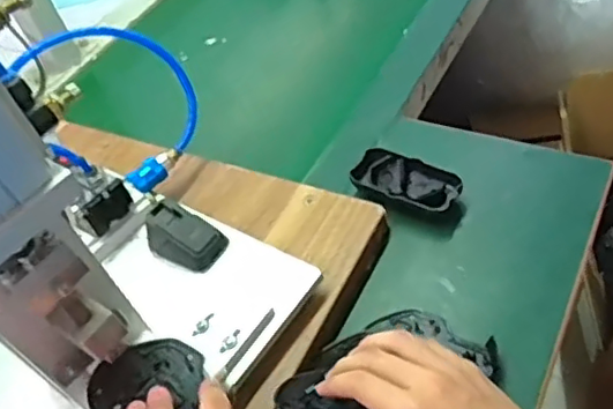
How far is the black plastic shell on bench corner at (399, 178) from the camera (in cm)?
66.7
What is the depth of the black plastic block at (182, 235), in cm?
57.8
